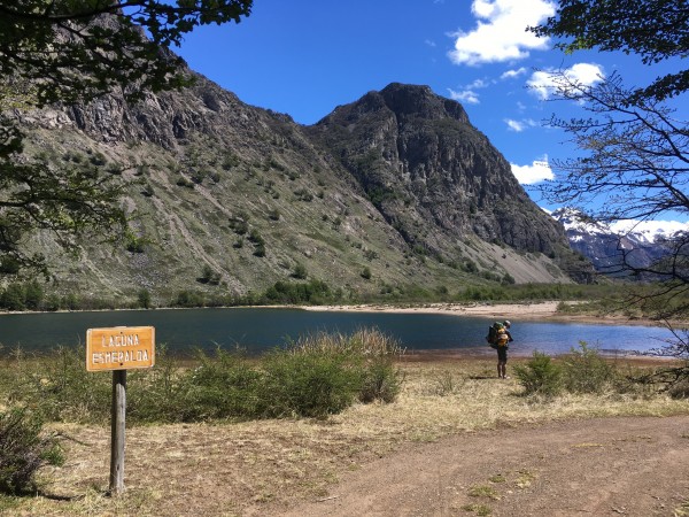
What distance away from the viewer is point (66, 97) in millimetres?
4773

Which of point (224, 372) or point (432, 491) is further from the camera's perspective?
point (224, 372)

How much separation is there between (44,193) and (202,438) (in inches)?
193

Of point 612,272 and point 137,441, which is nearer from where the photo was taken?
point 612,272

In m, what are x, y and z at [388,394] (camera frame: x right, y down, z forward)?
(1.06, 3.25, 12.78)

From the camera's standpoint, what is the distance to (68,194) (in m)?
5.79

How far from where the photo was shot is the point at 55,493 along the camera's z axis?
5992 mm

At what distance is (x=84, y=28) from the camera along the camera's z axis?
13.7 feet

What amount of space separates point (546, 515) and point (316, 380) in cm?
625

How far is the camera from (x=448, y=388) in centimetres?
1462

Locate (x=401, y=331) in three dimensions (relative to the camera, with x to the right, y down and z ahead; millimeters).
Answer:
(5547, 7116, 52188)

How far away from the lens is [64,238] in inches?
295

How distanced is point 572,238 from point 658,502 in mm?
3188

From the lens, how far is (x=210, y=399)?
10469 mm

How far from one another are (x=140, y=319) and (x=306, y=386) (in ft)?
187

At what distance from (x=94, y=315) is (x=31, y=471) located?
72.6m

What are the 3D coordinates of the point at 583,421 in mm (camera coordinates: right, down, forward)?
(4593, 3117, 10258)

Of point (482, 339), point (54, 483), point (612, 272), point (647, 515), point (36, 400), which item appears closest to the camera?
point (612, 272)

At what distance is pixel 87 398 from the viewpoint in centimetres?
1024

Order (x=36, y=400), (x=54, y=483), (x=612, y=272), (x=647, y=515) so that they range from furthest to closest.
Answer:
(x=36, y=400)
(x=54, y=483)
(x=647, y=515)
(x=612, y=272)

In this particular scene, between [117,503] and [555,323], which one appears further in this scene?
[555,323]

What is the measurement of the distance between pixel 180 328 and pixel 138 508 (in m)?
48.2

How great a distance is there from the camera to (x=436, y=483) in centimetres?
638
